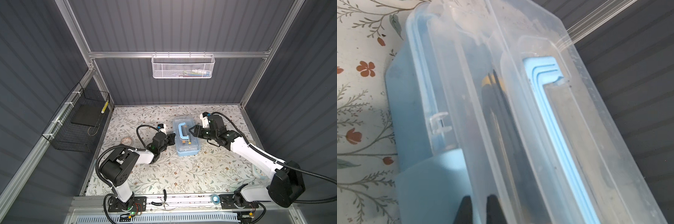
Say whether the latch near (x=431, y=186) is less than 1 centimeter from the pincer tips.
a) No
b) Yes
a) No
